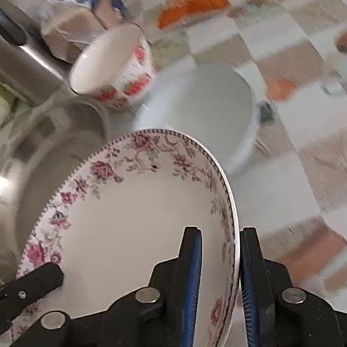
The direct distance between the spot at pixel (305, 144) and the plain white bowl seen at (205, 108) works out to 0.099 m.
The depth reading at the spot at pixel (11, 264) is 0.323 m.
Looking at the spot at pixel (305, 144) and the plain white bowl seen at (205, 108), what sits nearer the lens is the spot at pixel (305, 144).
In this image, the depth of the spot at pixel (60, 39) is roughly 0.453 m.
